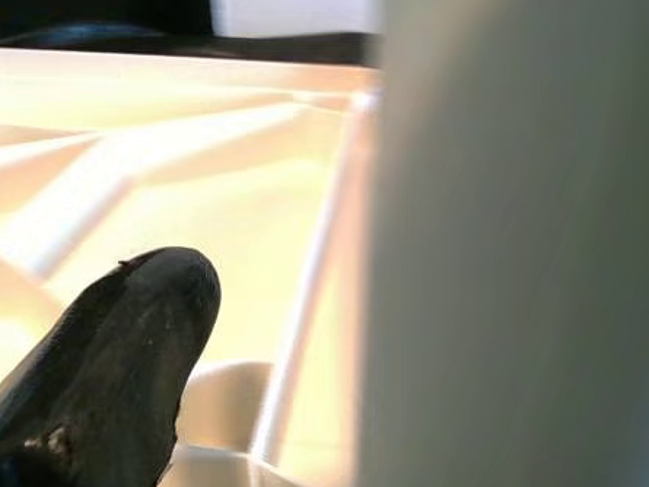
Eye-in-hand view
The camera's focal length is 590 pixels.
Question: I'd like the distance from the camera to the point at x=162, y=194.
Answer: Depth: 20 centimetres.

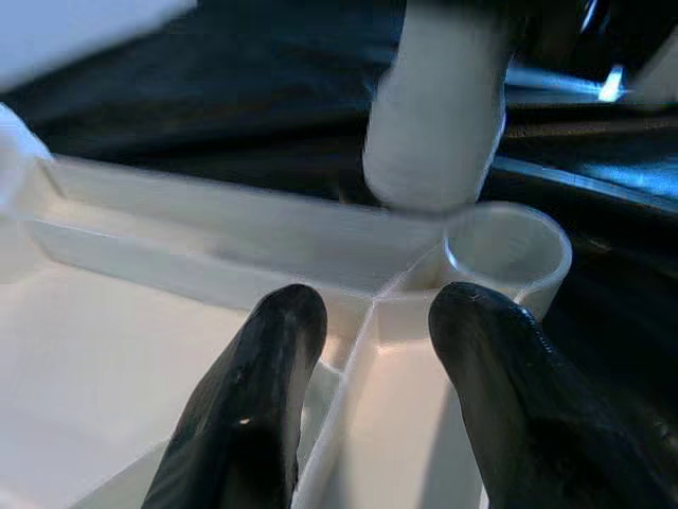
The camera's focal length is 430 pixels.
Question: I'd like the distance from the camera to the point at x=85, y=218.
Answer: Depth: 24 centimetres.

